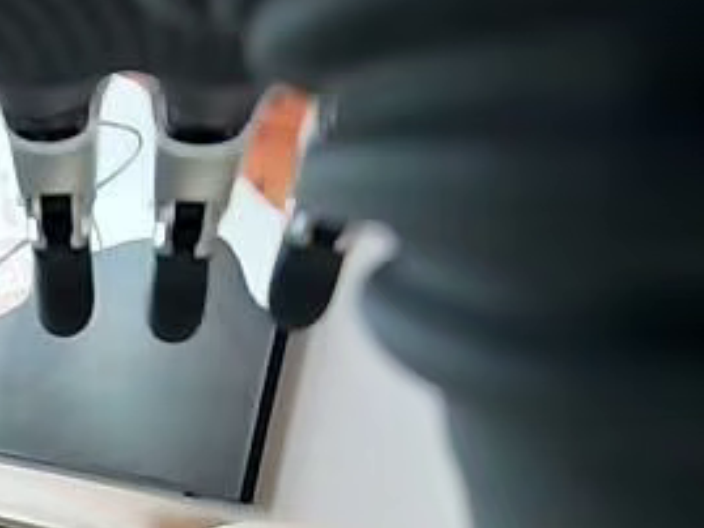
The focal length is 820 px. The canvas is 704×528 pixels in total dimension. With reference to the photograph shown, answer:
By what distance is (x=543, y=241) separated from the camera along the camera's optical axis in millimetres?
65

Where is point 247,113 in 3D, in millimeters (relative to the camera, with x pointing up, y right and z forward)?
(17, -13, 102)

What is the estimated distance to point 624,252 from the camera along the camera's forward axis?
0.064 metres

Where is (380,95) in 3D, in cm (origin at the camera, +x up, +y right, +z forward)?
(1.2, 0.2, 6.8)

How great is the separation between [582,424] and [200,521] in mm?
820

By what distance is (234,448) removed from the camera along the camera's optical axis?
1.208 metres

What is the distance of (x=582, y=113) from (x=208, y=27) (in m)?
0.033

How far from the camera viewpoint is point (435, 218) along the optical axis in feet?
0.227

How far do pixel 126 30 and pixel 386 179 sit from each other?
2.9 centimetres

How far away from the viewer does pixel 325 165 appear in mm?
77

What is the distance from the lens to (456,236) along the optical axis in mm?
69

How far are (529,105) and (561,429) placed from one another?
0.025m

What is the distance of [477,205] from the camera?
0.219 feet

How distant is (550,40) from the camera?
61mm

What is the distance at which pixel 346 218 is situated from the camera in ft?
0.260

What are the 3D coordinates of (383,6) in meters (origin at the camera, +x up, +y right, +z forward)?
(0.017, 0.002, 0.064)
